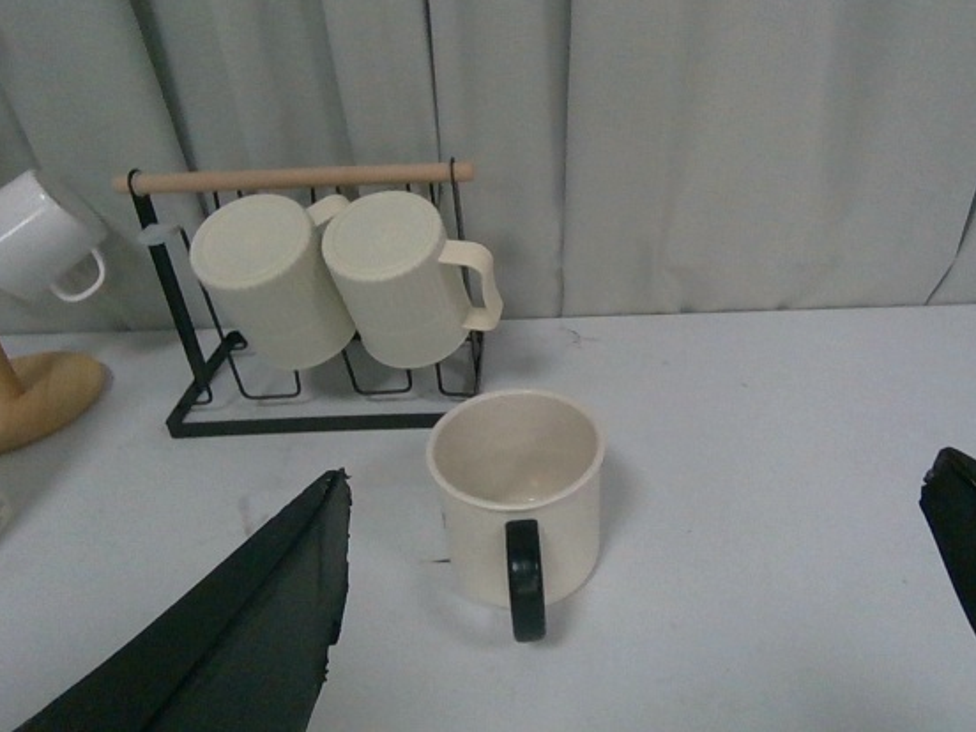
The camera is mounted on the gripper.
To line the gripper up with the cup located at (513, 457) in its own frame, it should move 1.3 inches left and 8.8 inches down.
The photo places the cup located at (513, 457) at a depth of 17.1 inches.
